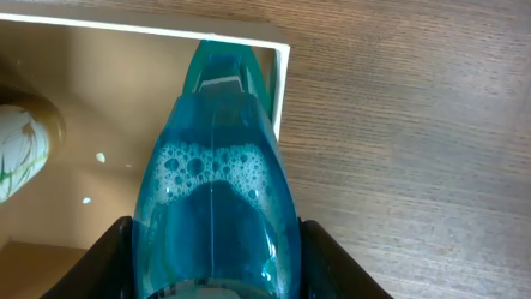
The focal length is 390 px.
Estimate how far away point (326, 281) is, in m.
0.067
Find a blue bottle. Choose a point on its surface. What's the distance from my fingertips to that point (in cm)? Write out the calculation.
Where the fingertips would meet: pixel (225, 237), depth ≈ 9.5 cm
Blue bottle: pixel (215, 239), depth ≈ 7.1 cm
Forward = object depth - fingertip depth = 7.1 - 9.5 = -2.4 cm
Right of the fingertips ≈ -0.2 cm
Down from the fingertips ≈ -0.8 cm
Straight-line distance = √(forward² + right² + down²) = √((-2.4)² + (-0.2)² + (-0.8)²) = 2.5 cm
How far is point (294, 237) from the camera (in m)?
0.080
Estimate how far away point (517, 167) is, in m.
0.264
